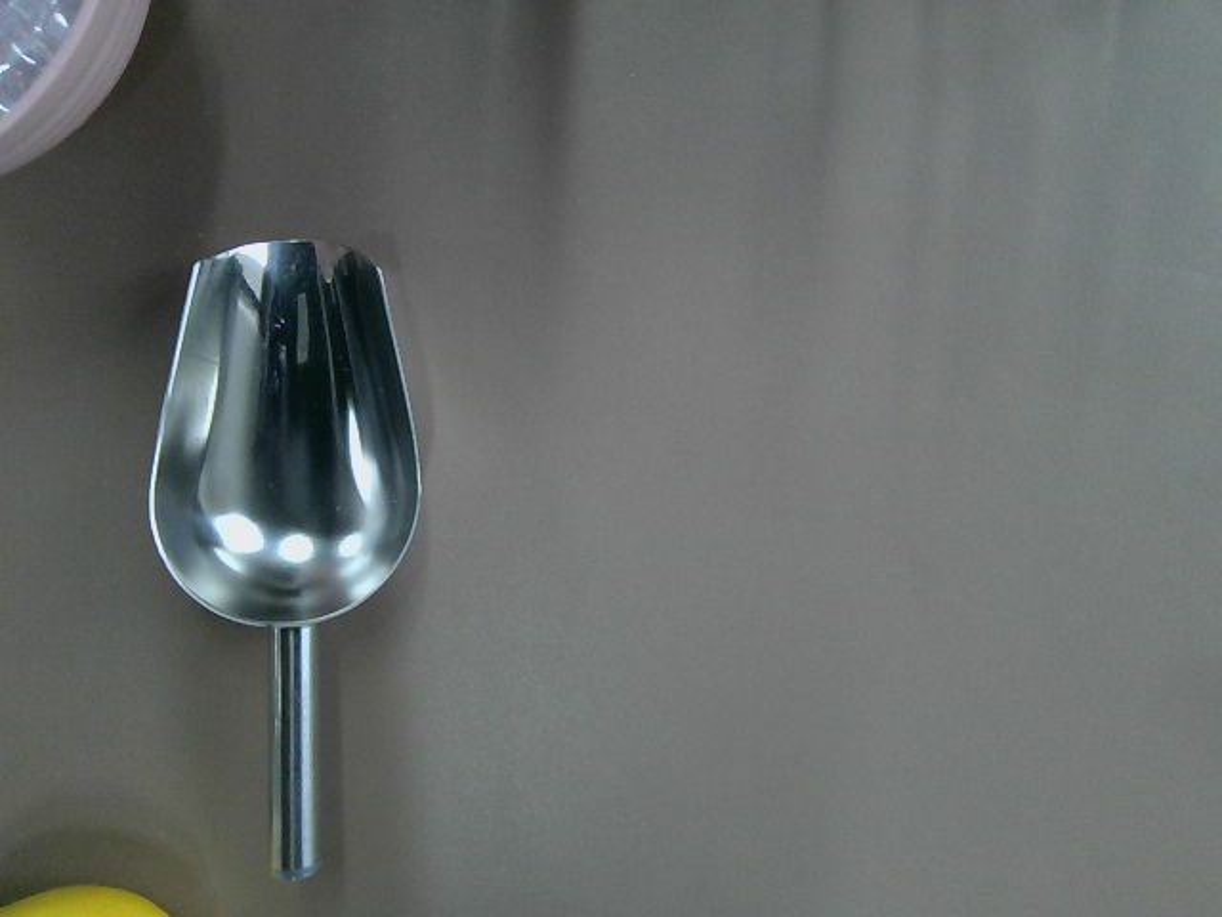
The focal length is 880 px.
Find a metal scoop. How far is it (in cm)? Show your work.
Position in the image: (289, 461)
Edge pixels: (153, 534), (392, 574)
Apparent size = √((392 - 153)² + (574 - 534)²) = 242 px
Physical size ≈ 8.6 cm
Depth = focal length × physical size / apparent size = 880 × 8.6 / 242 = 31.3 cm
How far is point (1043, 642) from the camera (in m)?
0.398
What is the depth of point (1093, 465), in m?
0.389
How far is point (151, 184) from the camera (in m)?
0.344
